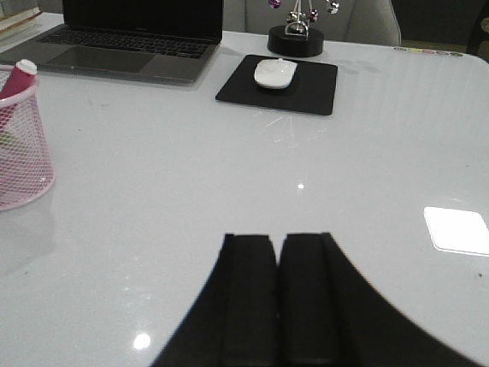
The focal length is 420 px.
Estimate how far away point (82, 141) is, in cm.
46.5
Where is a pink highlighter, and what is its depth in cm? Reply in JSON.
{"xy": [21, 78], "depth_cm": 33.7}
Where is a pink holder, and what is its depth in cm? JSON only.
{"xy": [27, 176], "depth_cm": 36.5}
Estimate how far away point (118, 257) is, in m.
0.33
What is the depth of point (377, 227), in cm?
37.8
